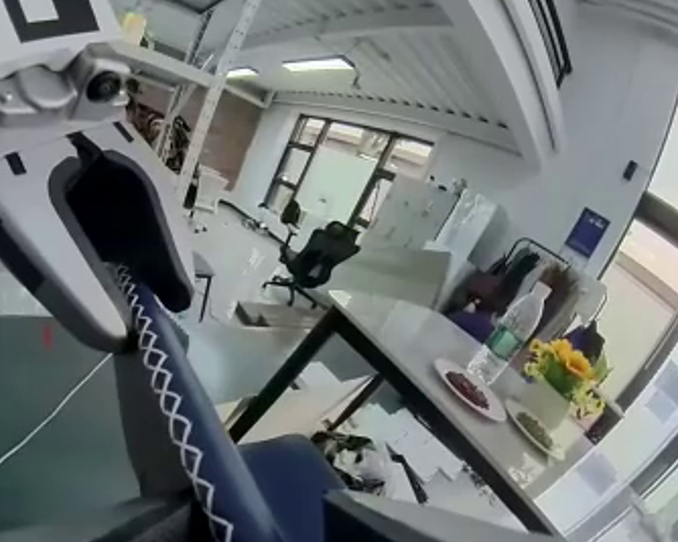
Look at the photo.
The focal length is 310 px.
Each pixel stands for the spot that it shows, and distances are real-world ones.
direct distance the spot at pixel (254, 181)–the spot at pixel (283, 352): 5.37 meters
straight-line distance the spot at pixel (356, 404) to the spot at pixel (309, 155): 5.38 meters
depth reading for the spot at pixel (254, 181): 6.38 meters
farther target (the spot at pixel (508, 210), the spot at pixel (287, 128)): The spot at pixel (287, 128)
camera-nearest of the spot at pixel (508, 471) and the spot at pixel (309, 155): The spot at pixel (508, 471)
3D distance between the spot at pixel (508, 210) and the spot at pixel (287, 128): 4.37 meters
